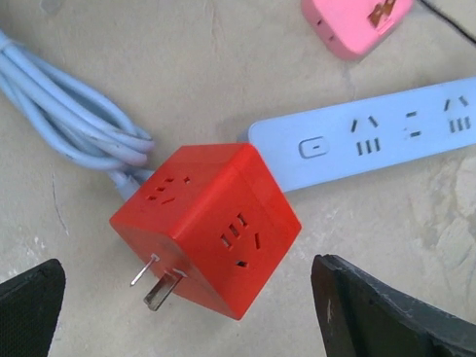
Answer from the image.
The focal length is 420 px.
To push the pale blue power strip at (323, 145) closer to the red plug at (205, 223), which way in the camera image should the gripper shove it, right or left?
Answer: left
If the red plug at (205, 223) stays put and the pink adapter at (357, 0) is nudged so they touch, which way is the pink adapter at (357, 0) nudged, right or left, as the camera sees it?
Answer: left
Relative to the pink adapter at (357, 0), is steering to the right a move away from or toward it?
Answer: toward
